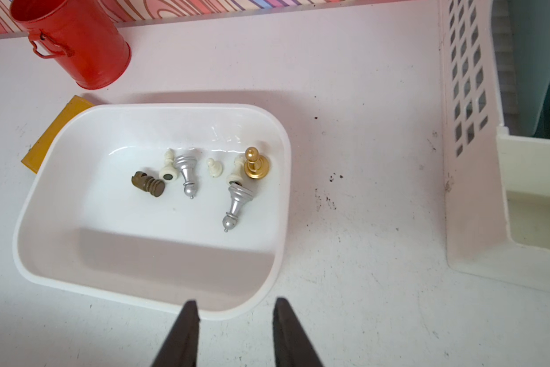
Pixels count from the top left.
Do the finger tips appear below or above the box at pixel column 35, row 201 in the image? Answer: below
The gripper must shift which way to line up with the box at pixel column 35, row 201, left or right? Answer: left
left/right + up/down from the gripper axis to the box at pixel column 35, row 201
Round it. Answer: left 0.20 meters, down 0.09 meters
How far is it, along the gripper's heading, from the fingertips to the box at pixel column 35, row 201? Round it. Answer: 0.18 meters
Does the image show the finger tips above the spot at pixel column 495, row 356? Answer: yes
